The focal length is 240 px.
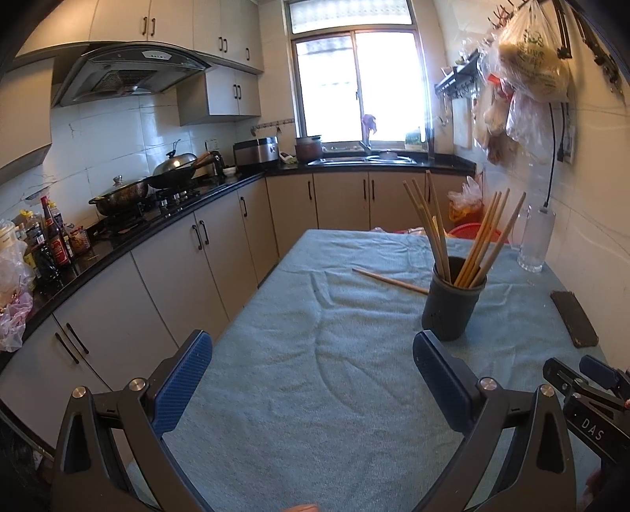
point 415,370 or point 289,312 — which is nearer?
point 415,370

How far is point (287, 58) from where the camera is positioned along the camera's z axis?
157.1 centimetres

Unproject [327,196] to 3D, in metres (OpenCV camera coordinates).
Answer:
(0.093, -0.446, 1.596)

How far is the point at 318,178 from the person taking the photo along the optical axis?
1.546 meters

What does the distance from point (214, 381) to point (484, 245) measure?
0.419 meters

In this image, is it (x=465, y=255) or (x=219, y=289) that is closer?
(x=465, y=255)

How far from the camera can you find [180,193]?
1160mm

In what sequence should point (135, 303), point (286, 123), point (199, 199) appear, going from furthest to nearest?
point (286, 123)
point (199, 199)
point (135, 303)

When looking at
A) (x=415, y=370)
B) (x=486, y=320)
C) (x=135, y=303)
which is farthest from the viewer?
(x=135, y=303)

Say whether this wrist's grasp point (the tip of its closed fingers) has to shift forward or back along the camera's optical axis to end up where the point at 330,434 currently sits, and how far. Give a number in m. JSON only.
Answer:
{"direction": "forward", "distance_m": 0.084}

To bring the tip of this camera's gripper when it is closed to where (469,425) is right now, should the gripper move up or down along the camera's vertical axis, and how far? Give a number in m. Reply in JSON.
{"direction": "down", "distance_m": 0.018}

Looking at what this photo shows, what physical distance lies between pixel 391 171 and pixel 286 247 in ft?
3.203

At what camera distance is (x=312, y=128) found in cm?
197.9

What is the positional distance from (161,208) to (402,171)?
1.389 metres

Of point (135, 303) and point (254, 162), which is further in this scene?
point (254, 162)

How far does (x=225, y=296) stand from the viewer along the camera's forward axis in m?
1.308

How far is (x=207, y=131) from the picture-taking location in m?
1.673

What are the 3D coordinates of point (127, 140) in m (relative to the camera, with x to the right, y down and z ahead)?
(-1.111, -0.734, 0.986)

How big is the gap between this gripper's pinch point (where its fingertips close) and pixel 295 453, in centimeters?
17.7

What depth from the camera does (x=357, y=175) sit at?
4.805 ft

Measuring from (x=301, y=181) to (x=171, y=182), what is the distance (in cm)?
84.9

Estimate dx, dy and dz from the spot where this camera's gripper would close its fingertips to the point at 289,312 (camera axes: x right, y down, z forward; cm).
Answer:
(-3.9, 5.0, 27.0)

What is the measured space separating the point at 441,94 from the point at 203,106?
175.7 cm

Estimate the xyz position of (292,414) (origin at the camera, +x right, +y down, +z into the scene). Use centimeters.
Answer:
(-2.4, 17.5, 23.9)

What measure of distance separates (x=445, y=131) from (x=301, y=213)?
134.6cm

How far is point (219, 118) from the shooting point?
152.3 centimetres

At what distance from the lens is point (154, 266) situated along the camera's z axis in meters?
0.823
